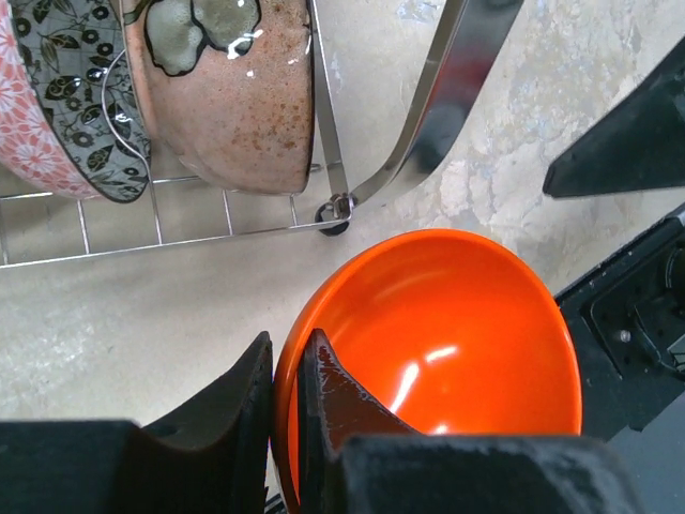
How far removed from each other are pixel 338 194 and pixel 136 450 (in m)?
0.22

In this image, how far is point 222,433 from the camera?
70 mm

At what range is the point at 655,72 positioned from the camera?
6.17 inches

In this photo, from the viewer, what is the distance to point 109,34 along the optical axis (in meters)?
0.23

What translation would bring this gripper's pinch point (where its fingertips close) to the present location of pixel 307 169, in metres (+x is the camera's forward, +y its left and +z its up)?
(0.042, -0.001, 0.062)

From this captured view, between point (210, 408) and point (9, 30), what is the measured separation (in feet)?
0.48

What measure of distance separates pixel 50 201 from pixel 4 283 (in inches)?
2.17

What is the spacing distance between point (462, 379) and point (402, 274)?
0.05 m

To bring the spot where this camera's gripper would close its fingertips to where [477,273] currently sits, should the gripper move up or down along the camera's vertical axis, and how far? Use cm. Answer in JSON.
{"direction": "up", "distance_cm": 2.0}

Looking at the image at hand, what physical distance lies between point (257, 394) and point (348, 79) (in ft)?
0.93

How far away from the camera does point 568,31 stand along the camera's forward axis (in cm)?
39.1

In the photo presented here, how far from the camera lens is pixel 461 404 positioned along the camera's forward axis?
0.584ft

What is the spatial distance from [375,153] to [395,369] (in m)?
0.20

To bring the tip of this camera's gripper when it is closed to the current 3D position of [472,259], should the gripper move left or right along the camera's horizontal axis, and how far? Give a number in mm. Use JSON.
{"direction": "right", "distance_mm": 60}

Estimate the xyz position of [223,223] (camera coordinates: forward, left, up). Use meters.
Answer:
(0.301, 0.079, 0.022)

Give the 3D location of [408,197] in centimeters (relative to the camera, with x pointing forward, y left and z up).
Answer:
(34.0, -4.8, 4.3)

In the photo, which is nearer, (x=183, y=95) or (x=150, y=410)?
(x=183, y=95)

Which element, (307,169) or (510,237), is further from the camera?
(510,237)

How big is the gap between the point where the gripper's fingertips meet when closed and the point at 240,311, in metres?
0.16

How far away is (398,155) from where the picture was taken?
0.600 feet

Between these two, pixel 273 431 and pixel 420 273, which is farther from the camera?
pixel 420 273

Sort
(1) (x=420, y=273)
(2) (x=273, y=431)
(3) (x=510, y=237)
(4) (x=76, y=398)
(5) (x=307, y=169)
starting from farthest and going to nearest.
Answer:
(3) (x=510, y=237)
(4) (x=76, y=398)
(5) (x=307, y=169)
(1) (x=420, y=273)
(2) (x=273, y=431)

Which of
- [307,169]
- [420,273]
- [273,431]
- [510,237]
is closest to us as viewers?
[273,431]

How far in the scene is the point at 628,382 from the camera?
37.7 centimetres

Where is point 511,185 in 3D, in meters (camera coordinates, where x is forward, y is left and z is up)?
(0.366, -0.131, 0.055)

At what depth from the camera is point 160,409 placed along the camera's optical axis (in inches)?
11.13

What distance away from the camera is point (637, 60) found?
410mm
